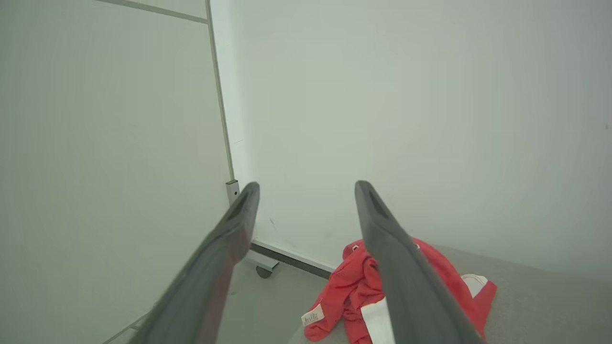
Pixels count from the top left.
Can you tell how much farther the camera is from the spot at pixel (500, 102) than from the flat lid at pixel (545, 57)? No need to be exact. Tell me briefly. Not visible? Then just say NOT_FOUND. NOT_FOUND
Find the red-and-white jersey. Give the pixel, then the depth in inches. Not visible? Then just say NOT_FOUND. (344, 287), 12 inches
